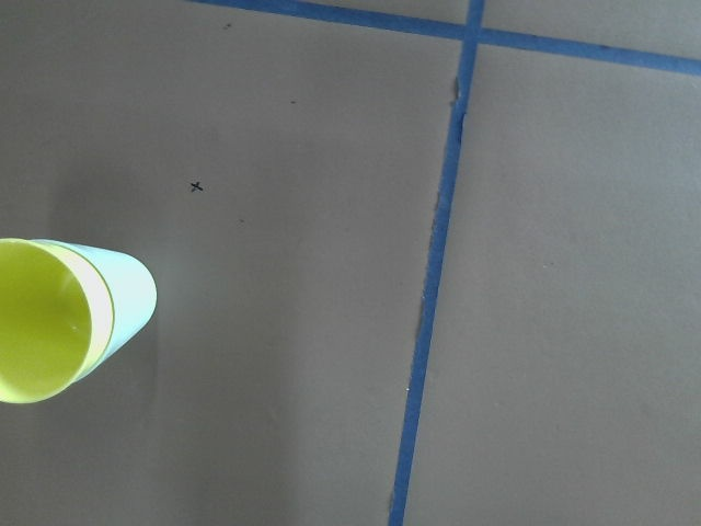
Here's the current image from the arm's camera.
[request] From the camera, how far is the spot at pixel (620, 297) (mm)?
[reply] 341 mm
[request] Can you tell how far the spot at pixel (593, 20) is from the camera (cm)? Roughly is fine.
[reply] 33 cm
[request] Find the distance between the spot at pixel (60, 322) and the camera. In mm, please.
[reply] 314 mm
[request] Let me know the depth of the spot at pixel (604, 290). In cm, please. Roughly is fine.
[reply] 34 cm
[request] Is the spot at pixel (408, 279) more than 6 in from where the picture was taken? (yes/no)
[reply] yes
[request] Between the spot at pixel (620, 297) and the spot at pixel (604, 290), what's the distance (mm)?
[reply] 12 mm
